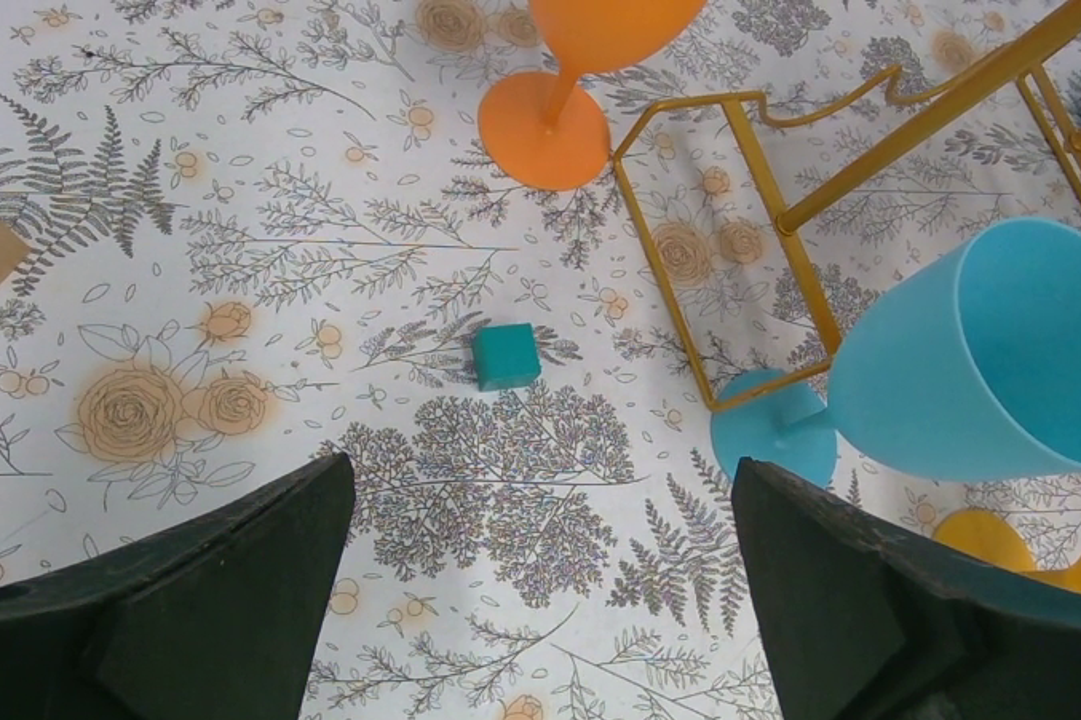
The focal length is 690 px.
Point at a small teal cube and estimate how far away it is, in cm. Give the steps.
Position in the image: (502, 344)
Edges: (500, 326), (511, 387)
Apparent size = √((511 - 500)² + (387 - 326)²) = 62 px
True size ≈ 2.9 cm
Depth = focal length · true size / apparent size = 690 · 2.9 / 62 = 32.3 cm
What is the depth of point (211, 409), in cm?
30.0
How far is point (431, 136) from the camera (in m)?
0.36
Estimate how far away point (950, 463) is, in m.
0.23
